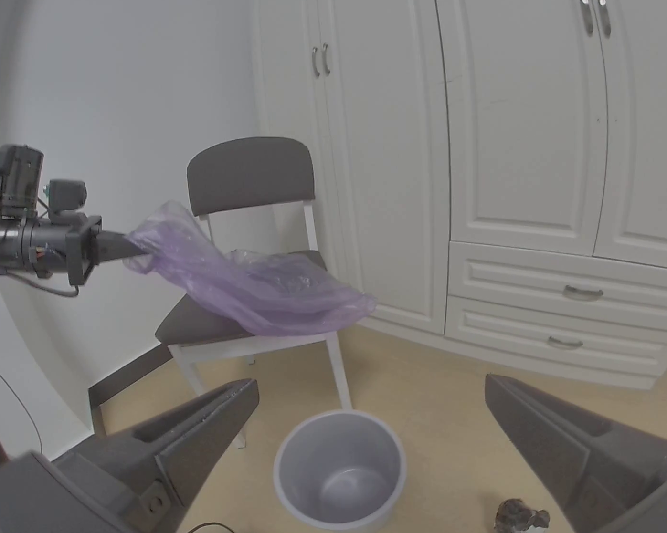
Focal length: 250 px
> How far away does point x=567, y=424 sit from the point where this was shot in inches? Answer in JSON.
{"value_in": 1.6}
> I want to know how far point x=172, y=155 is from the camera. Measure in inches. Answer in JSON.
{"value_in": 35.8}
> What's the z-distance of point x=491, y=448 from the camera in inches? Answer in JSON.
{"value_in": 18.8}
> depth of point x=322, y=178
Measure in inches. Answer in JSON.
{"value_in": 34.5}
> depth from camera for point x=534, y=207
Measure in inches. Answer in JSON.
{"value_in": 19.0}
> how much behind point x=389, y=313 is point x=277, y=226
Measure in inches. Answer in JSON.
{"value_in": 8.7}
